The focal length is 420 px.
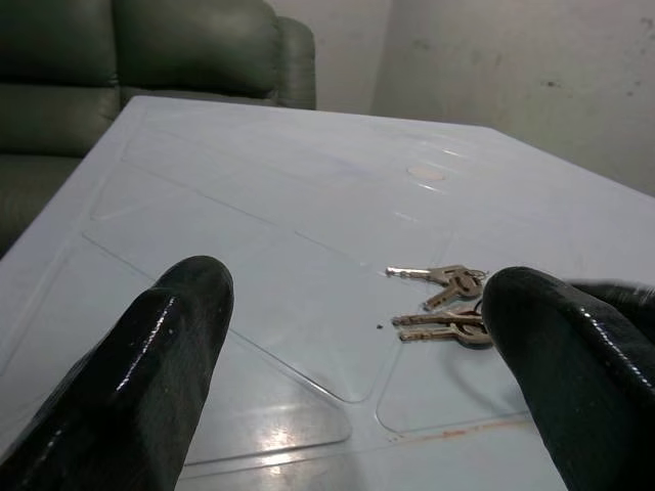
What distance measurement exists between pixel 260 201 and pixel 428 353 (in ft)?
0.710

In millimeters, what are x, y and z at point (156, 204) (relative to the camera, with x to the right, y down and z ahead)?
(-141, -32, 332)

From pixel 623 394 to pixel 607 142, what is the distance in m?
1.076

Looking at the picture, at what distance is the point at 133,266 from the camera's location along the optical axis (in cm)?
24.6

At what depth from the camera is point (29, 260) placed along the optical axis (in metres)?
0.236

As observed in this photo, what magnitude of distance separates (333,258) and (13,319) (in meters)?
0.178

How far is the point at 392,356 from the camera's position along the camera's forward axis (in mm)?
204

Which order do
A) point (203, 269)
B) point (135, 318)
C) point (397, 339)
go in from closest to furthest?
point (135, 318) → point (203, 269) → point (397, 339)

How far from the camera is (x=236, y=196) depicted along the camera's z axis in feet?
1.214

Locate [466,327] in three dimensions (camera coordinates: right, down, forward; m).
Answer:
(0.073, 0.046, 0.229)

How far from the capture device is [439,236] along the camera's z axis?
13.74 inches

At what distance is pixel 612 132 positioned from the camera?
0.927 m

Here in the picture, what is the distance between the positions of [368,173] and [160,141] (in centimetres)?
25.3

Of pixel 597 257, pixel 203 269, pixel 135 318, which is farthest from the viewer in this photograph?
pixel 597 257

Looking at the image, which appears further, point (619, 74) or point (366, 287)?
point (619, 74)

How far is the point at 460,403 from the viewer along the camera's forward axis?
7.17 inches

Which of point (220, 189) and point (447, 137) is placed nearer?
point (220, 189)

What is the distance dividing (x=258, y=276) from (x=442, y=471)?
0.483 feet

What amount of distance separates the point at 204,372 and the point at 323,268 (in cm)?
19.2

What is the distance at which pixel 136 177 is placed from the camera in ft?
1.251

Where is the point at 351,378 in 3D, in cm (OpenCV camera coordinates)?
(0.8, 6.0, 18.6)

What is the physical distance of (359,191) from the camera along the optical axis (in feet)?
1.407

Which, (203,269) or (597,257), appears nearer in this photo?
(203,269)
